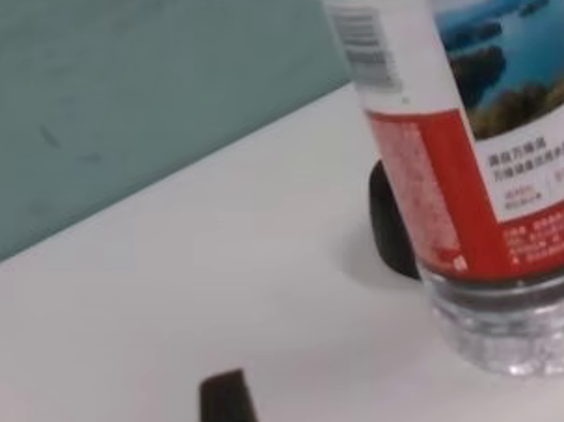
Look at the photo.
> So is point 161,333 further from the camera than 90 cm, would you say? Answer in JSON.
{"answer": false}
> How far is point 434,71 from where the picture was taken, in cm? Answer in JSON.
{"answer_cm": 28.7}
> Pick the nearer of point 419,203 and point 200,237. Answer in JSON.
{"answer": "point 419,203"}
